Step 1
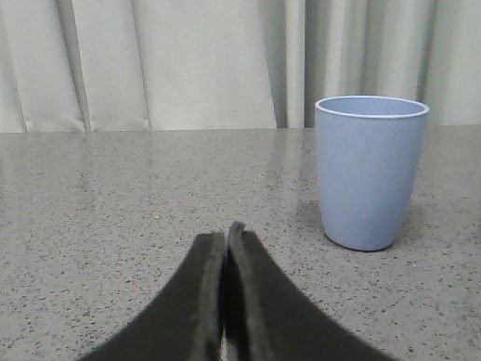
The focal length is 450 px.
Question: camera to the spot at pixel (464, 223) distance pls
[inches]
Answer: 15.5 inches

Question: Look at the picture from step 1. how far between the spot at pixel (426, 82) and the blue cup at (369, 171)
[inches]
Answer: 19.4 inches

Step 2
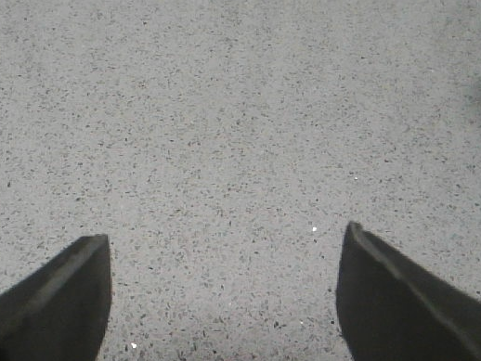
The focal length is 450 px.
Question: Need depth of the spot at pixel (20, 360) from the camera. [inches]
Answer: 2.9 inches

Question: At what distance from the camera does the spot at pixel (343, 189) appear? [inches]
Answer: 13.1 inches

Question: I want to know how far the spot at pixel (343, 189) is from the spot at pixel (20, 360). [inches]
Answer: 11.1 inches

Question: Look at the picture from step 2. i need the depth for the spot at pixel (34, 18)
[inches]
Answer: 16.0 inches

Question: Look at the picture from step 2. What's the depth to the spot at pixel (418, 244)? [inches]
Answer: 12.4 inches

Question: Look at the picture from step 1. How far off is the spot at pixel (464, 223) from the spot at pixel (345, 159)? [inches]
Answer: 5.8 inches

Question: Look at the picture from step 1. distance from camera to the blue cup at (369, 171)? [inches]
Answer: 12.3 inches

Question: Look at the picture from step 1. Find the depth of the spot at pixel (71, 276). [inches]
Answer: 12.2 inches

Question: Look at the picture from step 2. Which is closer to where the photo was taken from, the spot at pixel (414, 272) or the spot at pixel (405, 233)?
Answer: the spot at pixel (414, 272)

